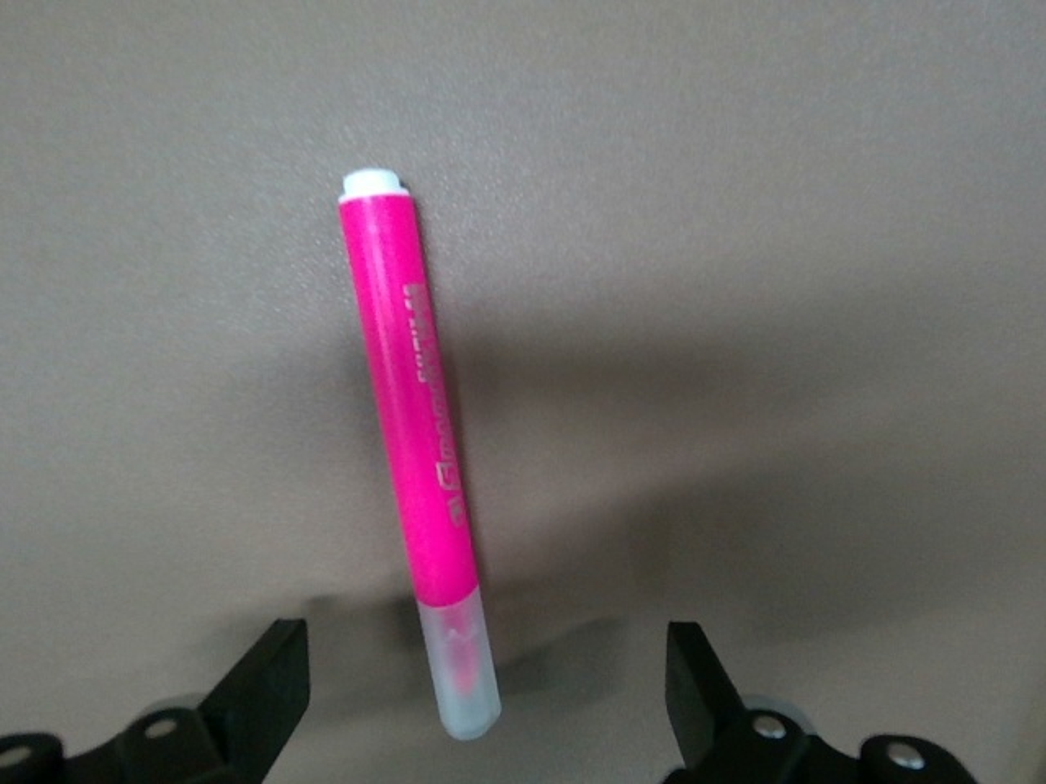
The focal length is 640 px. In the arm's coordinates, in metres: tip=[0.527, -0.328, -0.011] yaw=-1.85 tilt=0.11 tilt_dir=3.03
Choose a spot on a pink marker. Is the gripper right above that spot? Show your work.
Pink marker: at (379, 221)
Spot straight below the gripper: (488, 638)
Offset right in the image ≈ -0.018 m
Offset up in the image ≈ 0.104 m
Image right, in the arm's axes = (cos(yaw), sin(yaw)) = (cos(-1.85), sin(-1.85)) = (-0.276, -0.961)
Image up, in the arm's axes = (-sin(yaw), cos(yaw)) = (0.961, -0.276)
Move = offset right * image right + offset up * image up = -0.018 * (-0.276, -0.961) + 0.104 * (0.961, -0.276) = (0.105, -0.011) m
New position = tip + move = (0.527, -0.328) + (0.105, -0.011) = (0.632, -0.339) m
Length of the move = sqrt(0.105^2 + (-0.011)^2) = 0.106 m
Lined up (within 0.02 m)? 0.106 >= 0.02, so no
